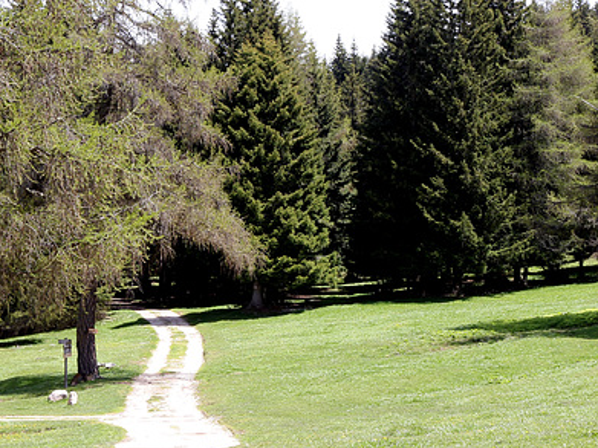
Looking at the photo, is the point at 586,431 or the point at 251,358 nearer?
the point at 586,431

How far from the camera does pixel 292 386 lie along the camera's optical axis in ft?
68.0

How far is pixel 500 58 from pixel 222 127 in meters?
18.0

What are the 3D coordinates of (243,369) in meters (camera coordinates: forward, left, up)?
(24.47, 1.76, -4.69)

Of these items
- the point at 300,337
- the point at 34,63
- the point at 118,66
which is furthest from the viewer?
the point at 300,337

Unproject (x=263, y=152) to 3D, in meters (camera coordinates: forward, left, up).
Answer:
(42.69, 1.99, 4.10)

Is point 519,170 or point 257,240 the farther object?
point 519,170

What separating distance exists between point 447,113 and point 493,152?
358 centimetres

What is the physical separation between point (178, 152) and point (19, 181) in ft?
52.2

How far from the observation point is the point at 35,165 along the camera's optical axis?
10.00 metres

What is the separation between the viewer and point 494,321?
98.5 ft

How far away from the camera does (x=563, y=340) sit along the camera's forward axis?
900 inches

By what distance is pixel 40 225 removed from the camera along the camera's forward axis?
998 cm

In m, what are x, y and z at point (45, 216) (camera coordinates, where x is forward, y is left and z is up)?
(10.11, 3.35, 0.11)

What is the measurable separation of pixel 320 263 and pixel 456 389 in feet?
82.3

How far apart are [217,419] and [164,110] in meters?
10.0

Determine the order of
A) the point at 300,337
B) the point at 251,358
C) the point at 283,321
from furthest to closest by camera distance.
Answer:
the point at 283,321
the point at 300,337
the point at 251,358

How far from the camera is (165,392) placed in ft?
71.0

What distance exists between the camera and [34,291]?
10.6 metres

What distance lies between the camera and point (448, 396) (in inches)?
675

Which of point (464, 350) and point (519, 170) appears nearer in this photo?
point (464, 350)

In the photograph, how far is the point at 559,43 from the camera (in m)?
42.5

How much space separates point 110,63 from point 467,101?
28.9 m
